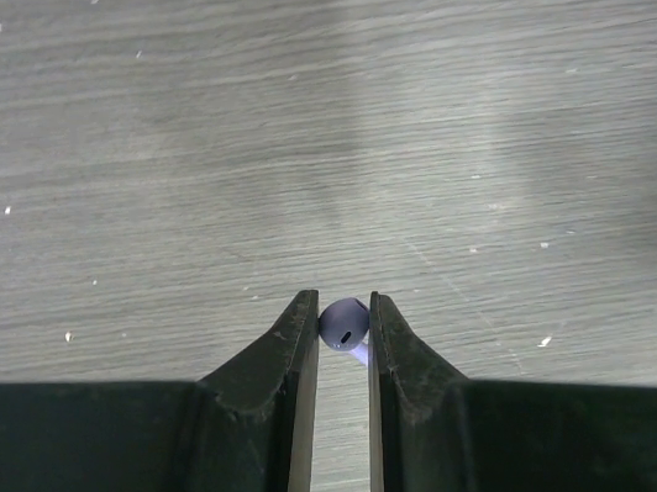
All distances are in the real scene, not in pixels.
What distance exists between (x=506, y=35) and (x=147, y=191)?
0.158 metres

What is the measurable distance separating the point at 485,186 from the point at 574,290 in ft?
0.250

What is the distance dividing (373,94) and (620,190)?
0.122 metres

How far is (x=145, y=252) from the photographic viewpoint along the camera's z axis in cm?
21.6

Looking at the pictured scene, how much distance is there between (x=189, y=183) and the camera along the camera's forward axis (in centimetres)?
20.4

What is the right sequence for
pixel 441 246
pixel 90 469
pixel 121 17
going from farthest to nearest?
pixel 441 246 > pixel 121 17 > pixel 90 469

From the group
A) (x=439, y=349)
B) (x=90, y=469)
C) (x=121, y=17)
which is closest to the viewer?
(x=90, y=469)

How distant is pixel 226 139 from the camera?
19.7 centimetres

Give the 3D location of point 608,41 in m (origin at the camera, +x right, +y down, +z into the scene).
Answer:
(0.111, -0.082, 0.187)

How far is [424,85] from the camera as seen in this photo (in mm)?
191

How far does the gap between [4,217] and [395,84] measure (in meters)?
0.172

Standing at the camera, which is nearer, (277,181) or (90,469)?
(90,469)

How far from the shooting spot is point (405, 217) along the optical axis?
0.215m

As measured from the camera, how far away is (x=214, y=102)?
0.191 meters

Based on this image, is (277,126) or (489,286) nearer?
(277,126)

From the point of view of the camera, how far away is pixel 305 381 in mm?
89

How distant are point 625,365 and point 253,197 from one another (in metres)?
0.219

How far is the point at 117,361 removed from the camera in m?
0.240

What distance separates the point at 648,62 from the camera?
7.50 inches

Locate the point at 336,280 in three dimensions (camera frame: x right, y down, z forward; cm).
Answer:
(0.4, 1.6, 22.7)

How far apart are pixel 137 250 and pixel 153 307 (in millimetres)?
30

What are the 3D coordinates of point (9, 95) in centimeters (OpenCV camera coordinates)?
(-12.1, -5.7, 18.6)

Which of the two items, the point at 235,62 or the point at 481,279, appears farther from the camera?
the point at 481,279
